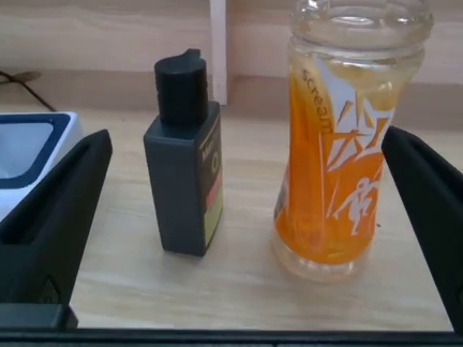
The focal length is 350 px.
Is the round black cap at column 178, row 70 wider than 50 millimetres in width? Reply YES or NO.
NO

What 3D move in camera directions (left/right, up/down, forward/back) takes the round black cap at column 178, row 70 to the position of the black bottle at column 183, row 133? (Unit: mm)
right by 2 millimetres, down by 36 millimetres, forward by 13 millimetres

